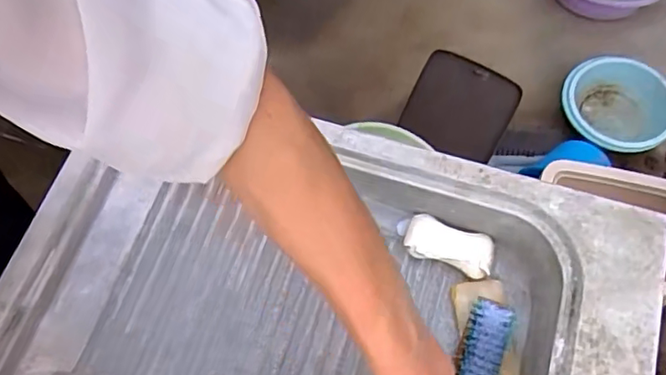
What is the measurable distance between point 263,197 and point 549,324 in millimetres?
383

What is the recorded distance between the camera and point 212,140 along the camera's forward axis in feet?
0.930

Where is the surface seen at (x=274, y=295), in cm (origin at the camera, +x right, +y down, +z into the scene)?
(-5.9, 10.8, 57.3)

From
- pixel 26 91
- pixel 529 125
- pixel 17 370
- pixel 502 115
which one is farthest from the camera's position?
pixel 529 125

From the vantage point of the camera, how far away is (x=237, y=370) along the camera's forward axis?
0.545 metres

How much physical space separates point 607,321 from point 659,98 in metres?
1.083

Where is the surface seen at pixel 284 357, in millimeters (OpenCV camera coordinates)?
(-47, 164, 553)

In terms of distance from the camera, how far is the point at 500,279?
59.1 centimetres

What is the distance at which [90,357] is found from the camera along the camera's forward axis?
1.749 ft

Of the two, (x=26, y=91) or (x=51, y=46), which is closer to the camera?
(x=51, y=46)

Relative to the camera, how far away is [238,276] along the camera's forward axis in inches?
22.68

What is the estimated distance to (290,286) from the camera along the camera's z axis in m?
0.575

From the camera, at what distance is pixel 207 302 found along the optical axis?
56.5 centimetres

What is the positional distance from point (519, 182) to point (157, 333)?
1.223 feet

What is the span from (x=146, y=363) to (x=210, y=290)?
88 millimetres

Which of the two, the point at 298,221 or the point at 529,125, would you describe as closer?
the point at 298,221

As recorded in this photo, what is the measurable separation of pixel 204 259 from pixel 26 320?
167 millimetres

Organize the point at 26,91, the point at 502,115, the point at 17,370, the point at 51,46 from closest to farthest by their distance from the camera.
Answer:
the point at 51,46, the point at 26,91, the point at 17,370, the point at 502,115

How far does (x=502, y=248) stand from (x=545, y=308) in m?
0.072

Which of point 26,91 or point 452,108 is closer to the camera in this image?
point 26,91

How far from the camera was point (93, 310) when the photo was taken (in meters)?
0.548

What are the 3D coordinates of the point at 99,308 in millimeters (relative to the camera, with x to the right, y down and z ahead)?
(-224, 116, 549)

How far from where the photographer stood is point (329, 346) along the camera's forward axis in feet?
1.843
